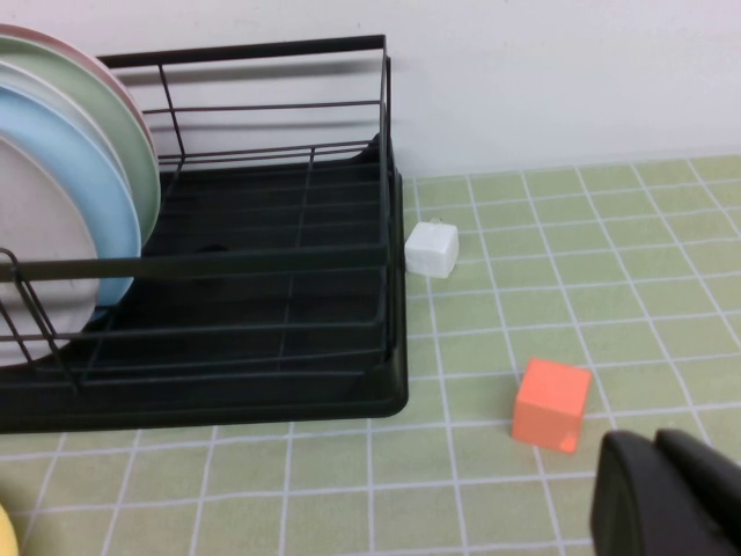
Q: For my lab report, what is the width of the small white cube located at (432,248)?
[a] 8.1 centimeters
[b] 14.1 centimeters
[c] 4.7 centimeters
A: c
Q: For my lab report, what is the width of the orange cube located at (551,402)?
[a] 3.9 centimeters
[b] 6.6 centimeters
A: a
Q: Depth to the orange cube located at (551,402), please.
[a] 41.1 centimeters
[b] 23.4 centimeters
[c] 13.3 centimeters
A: a
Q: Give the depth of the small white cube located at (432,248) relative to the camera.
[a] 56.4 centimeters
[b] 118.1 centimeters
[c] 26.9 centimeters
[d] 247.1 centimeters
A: a
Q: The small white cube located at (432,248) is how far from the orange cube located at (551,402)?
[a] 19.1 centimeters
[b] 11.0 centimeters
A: a
